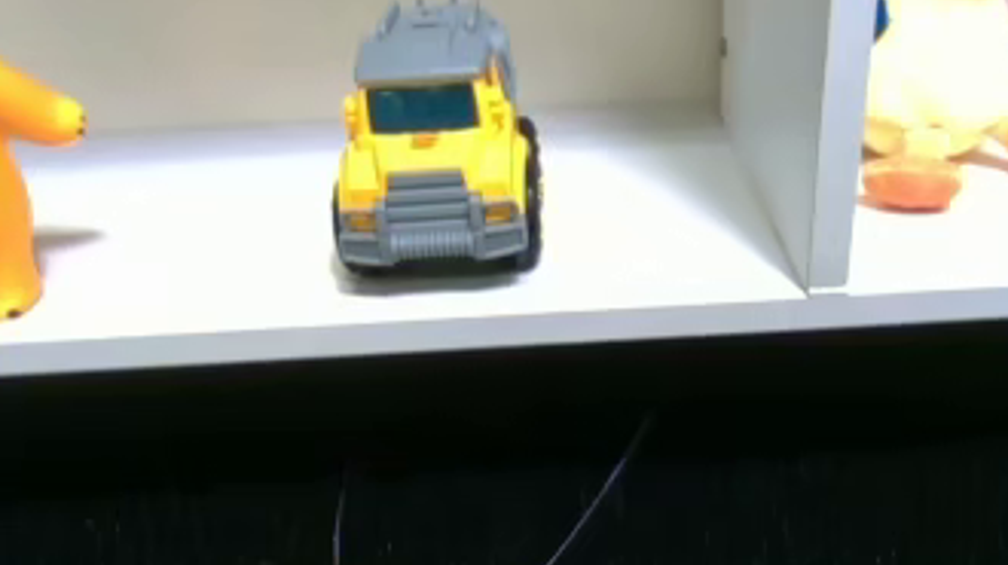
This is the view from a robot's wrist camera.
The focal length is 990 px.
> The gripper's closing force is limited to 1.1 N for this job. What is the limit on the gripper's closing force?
The closing force is limited to 1.1 N.
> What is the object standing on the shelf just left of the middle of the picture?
It is a toy truck.
> What's the grasp width for the yellow truck at [438, 142] (mm)? No need to be exact.
Close to 56 mm.
> Range to the yellow truck at [438, 142] (mm)? No need to be exact.
Approximately 289 mm.
> distance from the yellow truck at [438, 142] to the white shelf at [768, 56] (mm)? No need to be exact.
Close to 123 mm.
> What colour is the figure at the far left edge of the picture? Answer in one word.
Orange
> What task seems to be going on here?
The robot seems to be approaching a shelf of toys, perhaps to pick one up or put one down.
